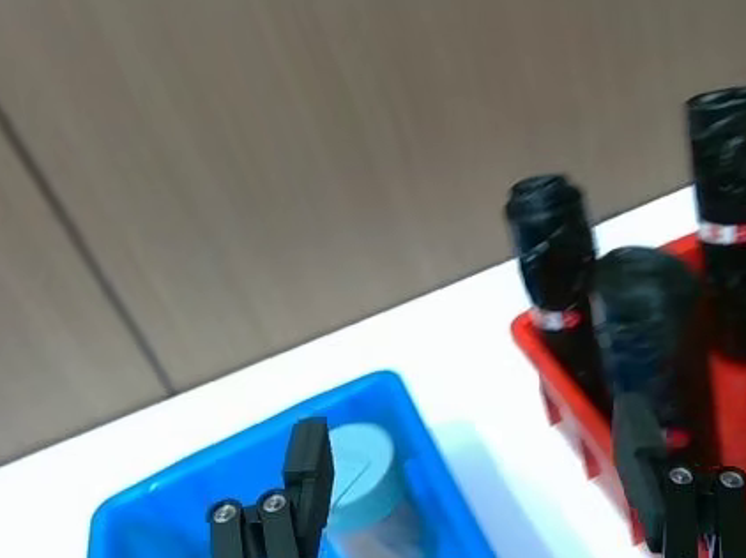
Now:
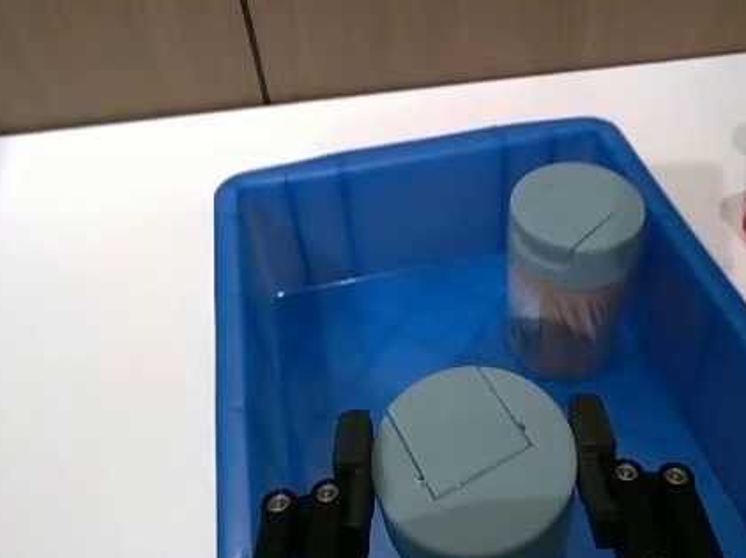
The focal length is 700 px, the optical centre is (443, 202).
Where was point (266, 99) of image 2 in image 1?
[170, 390]
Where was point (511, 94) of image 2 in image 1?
[371, 331]
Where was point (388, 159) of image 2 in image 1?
[223, 451]
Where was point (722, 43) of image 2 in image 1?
hidden
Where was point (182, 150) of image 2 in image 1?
[103, 458]
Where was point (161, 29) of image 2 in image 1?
[69, 363]
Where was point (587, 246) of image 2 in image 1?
[348, 497]
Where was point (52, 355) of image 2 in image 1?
out of view
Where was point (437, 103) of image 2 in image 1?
[311, 356]
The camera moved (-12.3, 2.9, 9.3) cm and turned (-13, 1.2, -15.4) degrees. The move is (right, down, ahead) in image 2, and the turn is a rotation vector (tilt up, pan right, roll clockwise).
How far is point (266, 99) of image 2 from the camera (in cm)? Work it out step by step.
Same point in image 1: (170, 390)
Lens distortion: small
Corrected for the turn = (170, 390) rotated by (13, -1.2, 15.4) degrees = (141, 150)
Shift in x = 141 - 266 = -125 px
Pixels from centre = 141 - 443 = -302 px
Depth = (focal length × move right - pixels from centre × move ahead) / shift = (700 × (-12.3) - (-302) × 9.3) / (-125) = (-8610 - (-2808.6)) / (-125) = -5801.4 / (-125) = 46.4 cm
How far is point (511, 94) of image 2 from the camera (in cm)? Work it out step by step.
Same point in image 1: (371, 331)
Lens distortion: small
Corrected for the turn = (371, 331) rotated by (13, -1.2, 15.4) degrees = (347, 147)
Shift in x = 347 - 511 = -164 px
Pixels from centre = 347 - 443 = -96 px
Depth = (focal length × move right - pixels from centre × move ahead) / shift = (700 × (-12.3) - (-96) × 9.3) / (-164) = (-8610 - (-892.8)) / (-164) = -7717.2 / (-164) = 47.1 cm
